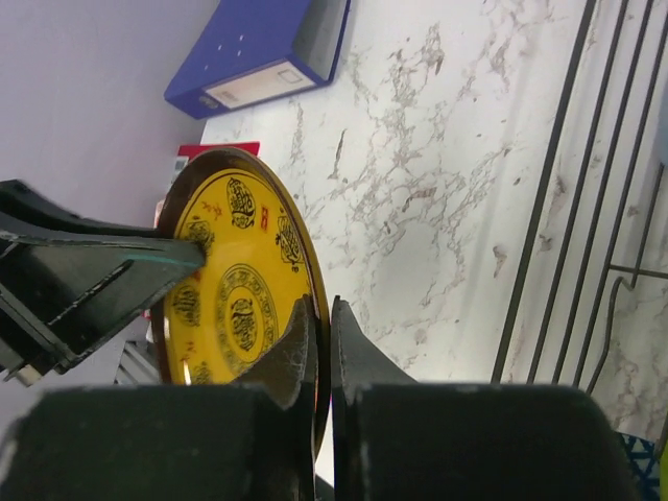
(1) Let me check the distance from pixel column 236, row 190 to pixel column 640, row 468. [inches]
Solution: 11.0 inches
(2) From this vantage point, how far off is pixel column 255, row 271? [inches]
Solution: 7.2 inches
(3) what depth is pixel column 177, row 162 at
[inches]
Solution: 29.2 inches
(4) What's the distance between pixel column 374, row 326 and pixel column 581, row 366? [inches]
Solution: 7.0 inches
